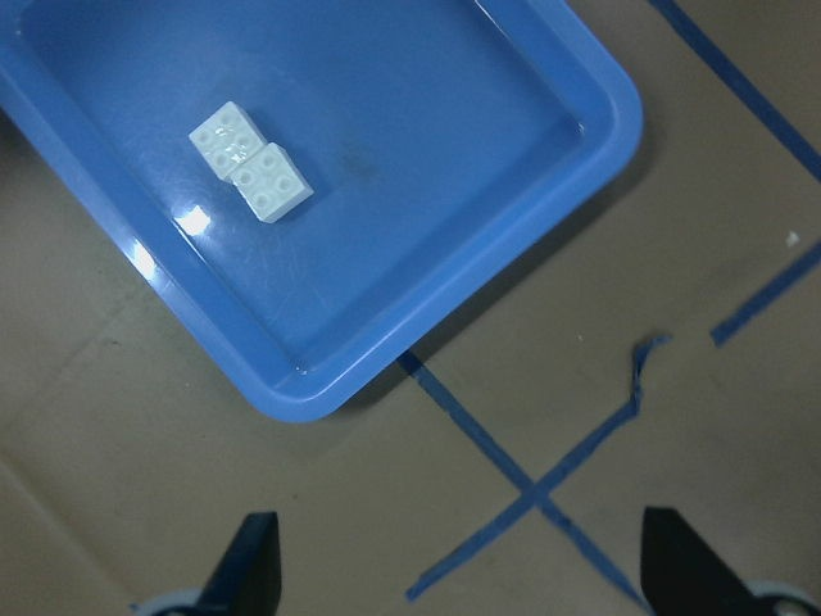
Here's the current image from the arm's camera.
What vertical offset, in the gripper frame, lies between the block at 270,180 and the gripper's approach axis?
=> Up: 11.4 cm
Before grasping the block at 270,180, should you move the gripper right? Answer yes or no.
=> No
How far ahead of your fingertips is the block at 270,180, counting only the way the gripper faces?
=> 18.4 cm
